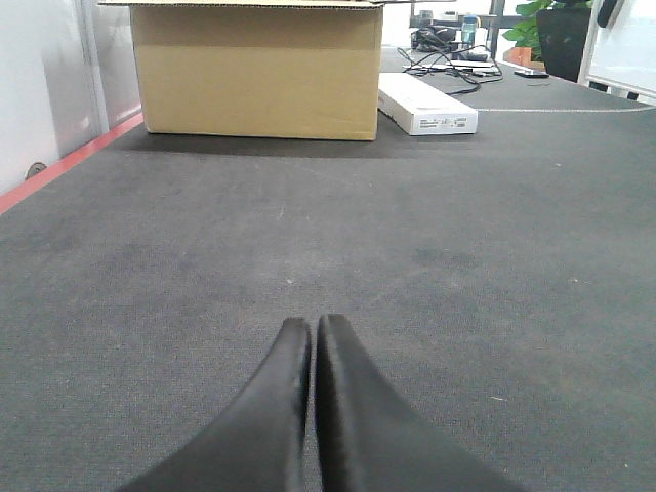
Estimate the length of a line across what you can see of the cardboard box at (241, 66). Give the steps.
Actual span ≈ 45.3 cm
Edge pixels: (135, 63), (379, 71)
Span in pixels = √((379 - 135)² + (71 - 63)²) = 244 px
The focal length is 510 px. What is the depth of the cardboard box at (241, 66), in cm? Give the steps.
Depth = focal length · actual span / span in pixels = 510 · 45.3 / 244 = 94.7 cm
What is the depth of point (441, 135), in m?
1.039
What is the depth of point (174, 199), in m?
0.695
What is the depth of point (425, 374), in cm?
37.0
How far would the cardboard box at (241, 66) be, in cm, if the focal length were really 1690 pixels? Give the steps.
Depth = focal length · actual span / span in pixels = 1690 · 45.3 / 244 = 313.8 cm
